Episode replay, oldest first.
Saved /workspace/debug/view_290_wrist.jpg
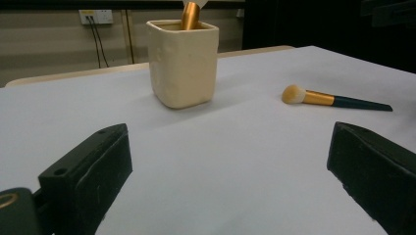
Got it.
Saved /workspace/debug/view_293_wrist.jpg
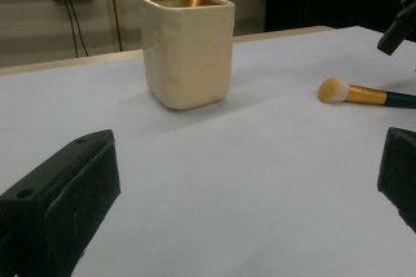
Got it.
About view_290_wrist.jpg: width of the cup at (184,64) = 95 mm
